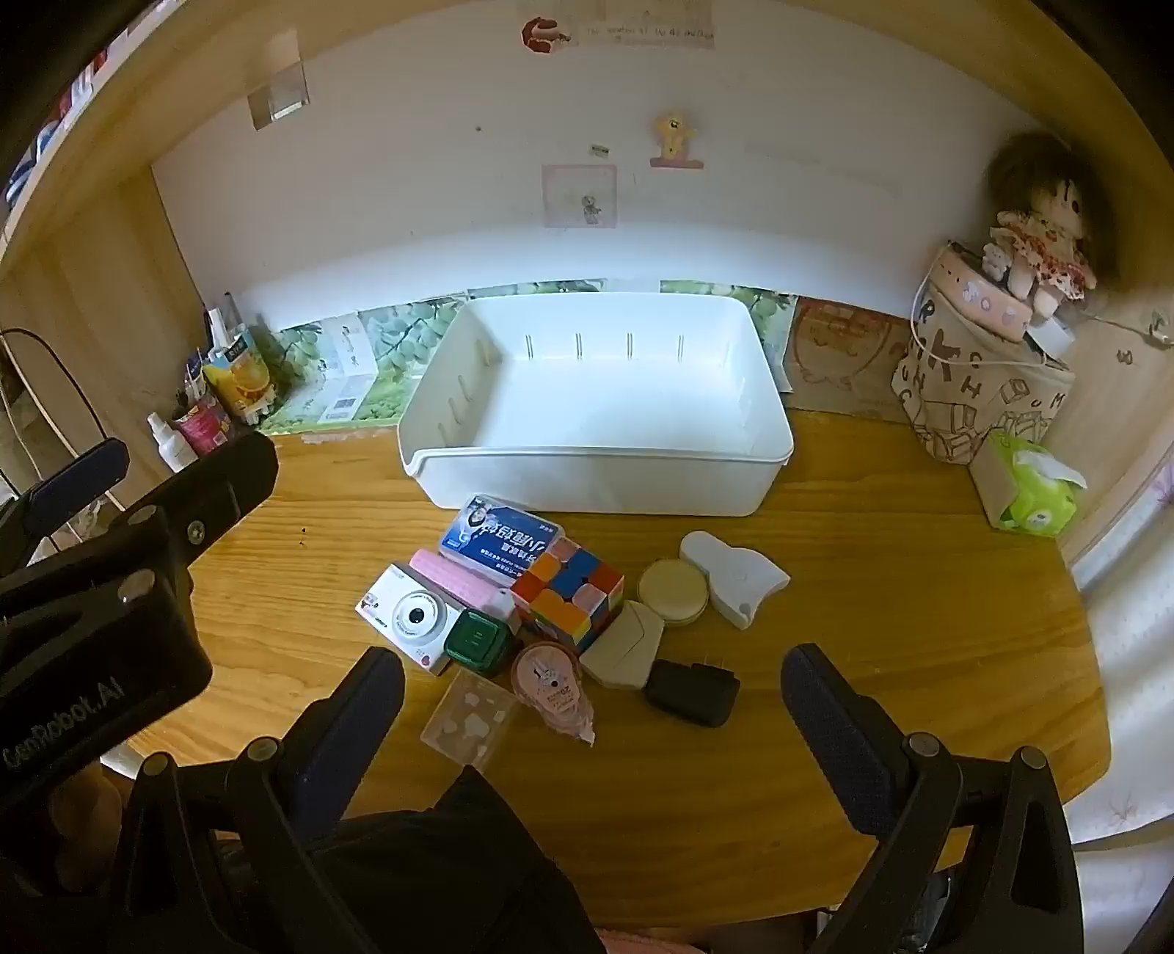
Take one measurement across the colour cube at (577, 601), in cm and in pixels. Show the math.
Real span ≈ 6.2 cm
Edge pixels: (530, 567), (607, 622)
Apparent span = sqrt((607 - 530)^2 + (622 - 567)^2) = 95 px
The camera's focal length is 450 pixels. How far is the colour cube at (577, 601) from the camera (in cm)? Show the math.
Depth = focal length * real span / apparent span = 450 * 6.2 / 95 = 29.4 cm
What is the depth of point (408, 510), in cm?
40.2
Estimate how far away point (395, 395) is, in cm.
50.9
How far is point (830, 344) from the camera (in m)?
0.47
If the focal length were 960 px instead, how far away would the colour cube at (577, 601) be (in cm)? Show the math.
Depth = focal length * real span / apparent span = 960 * 6.2 / 95 = 62.7 cm
